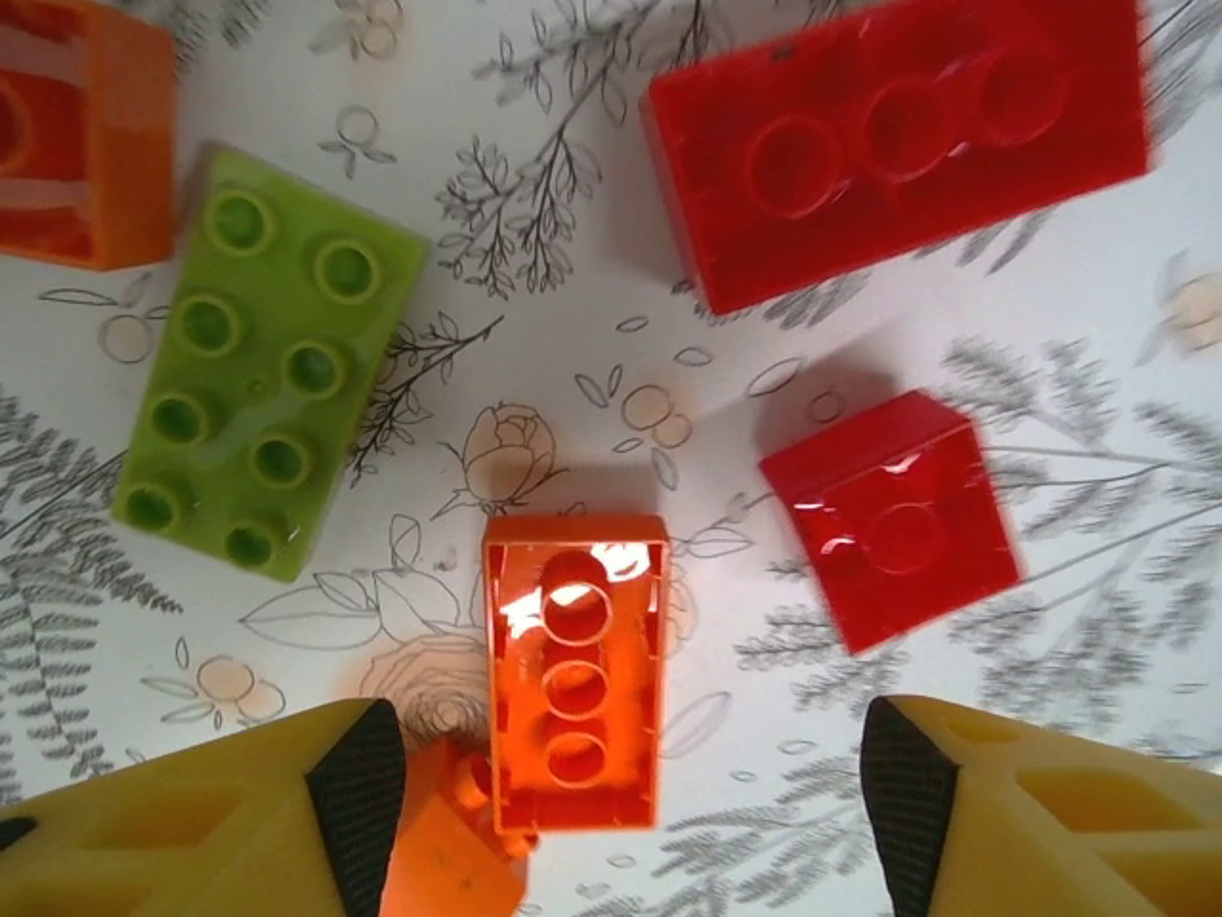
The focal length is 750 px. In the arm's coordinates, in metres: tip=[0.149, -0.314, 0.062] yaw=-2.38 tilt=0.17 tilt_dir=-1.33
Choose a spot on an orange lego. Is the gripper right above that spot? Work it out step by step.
Orange lego: at (575, 583)
Where the gripper would land: (611, 589)
Error right in the image ≈ -0.006 m
Error up in the image ≈ 0.002 m
Image right, in the arm's axes = (cos(yaw), sin(yaw)) = (cos(-2.38), sin(-2.38)) = (-0.724, -0.690)
Image up, in the arm's axes = (-sin(yaw), cos(yaw)) = (0.690, -0.724)
Move = error right · image right + error up · image up = -0.006 · (-0.724, -0.690) + 0.002 · (0.690, -0.724) = (0.006, 0.003) m
Target = tip + move = (0.149, -0.314) + (0.006, 0.003) = (0.155, -0.311) m
Distance to move = √(0.006² + 0.003²) = 0.007 m
Lined up (within 0.02 m)? 0.007 < 0.02, so yes
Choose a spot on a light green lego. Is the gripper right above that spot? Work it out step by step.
Light green lego: at (294, 287)
Where the gripper would land: (611, 589)
Error right in the image ≈ -0.047 m
Error up in the image ≈ 0.053 m
Image right, in the arm's axes = (cos(yaw), sin(yaw)) = (cos(-2.38), sin(-2.38)) = (-0.724, -0.690)
Image up, in the arm's axes = (-sin(yaw), cos(yaw)) = (0.690, -0.724)
Move = error right · image right + error up · image up = -0.047 · (-0.724, -0.690) + 0.053 · (0.690, -0.724) = (0.071, -0.006) m
Target = tip + move = (0.149, -0.314) + (0.071, -0.006) = (0.220, -0.320) m
Distance to move = √(0.071² + (-0.006)²) = 0.071 m
Lined up (within 0.02 m)? 0.071 ≥ 0.02, so no
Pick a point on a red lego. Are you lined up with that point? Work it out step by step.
Red lego: at (902, 125)
Where the gripper would land: (611, 589)
Error right in the image ≈ 0.038 m
Error up in the image ≈ 0.073 m
Image right, in the arm's axes = (cos(yaw), sin(yaw)) = (cos(-2.38), sin(-2.38)) = (-0.724, -0.690)
Image up, in the arm's axes = (-sin(yaw), cos(yaw)) = (0.690, -0.724)
Move = error right · image right + error up · image up = 0.038 · (-0.724, -0.690) + 0.073 · (0.690, -0.724) = (0.023, -0.079) m
Target = tip + move = (0.149, -0.314) + (0.023, -0.079) = (0.172, -0.393) m
Distance to move = √(0.023² + (-0.079)²) = 0.082 m
Lined up (within 0.02 m)? 0.082 ≥ 0.02, so no
